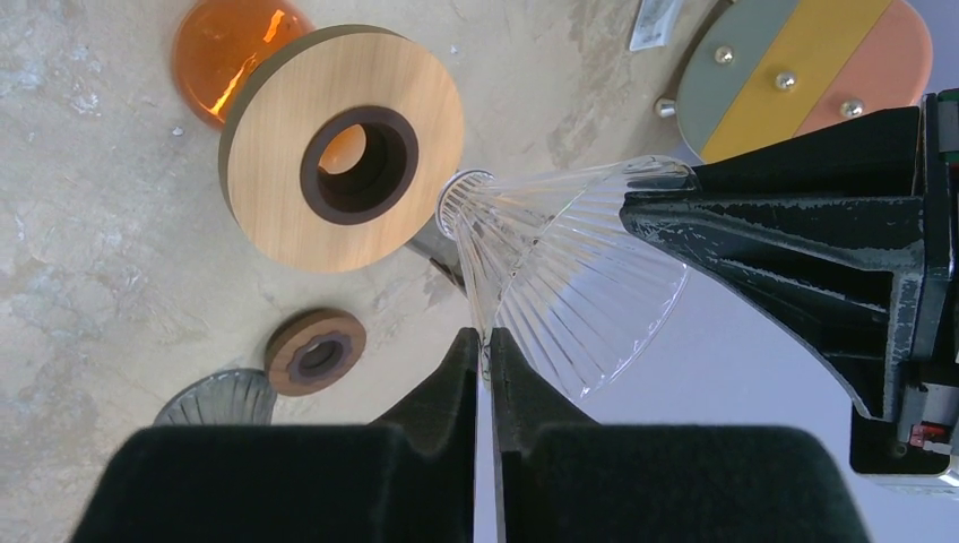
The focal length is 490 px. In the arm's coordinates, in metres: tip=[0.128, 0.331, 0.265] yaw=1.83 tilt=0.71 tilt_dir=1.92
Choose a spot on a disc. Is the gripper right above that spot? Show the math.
Disc: pixel (351, 78)
Where the gripper would land: (308, 161)
Gap right in the picture ≈ 0.028 m
Gap up in the picture ≈ 0.028 m
Picture right, in the arm's axes = (cos(yaw), sin(yaw)) = (cos(1.83), sin(1.83)) = (-0.256, 0.967)
Picture up, in the arm's axes = (-sin(yaw), cos(yaw)) = (-0.967, -0.256)
Move = gap right · picture right + gap up · picture up = 0.028 · (-0.256, 0.967) + 0.028 · (-0.967, -0.256) = (-0.034, 0.020) m
Target = tip + move = (0.128, 0.331) + (-0.034, 0.020) = (0.094, 0.351) m
Distance to move = √((-0.034)² + 0.020²) = 0.039 m
Lined up (within 0.02 m)? 0.039 ≥ 0.02, so no
